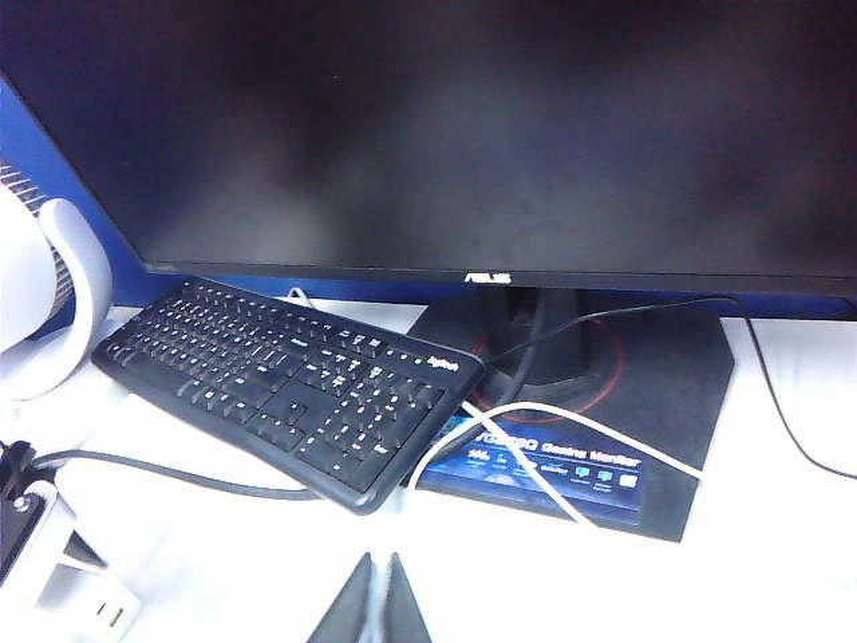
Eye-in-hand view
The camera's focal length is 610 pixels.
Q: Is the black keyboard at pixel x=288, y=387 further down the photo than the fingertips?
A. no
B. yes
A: A
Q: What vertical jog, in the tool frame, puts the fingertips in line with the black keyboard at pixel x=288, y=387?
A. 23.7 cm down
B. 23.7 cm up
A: A
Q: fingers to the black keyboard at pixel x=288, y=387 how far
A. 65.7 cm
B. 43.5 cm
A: B
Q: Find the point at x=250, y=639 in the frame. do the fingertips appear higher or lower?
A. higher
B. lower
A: A
